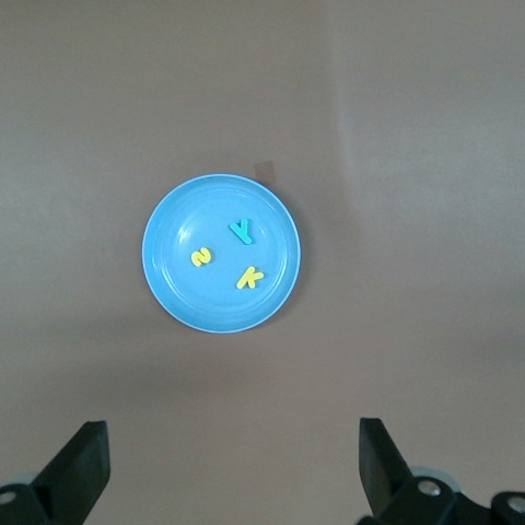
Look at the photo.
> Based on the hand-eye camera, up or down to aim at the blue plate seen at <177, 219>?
Up
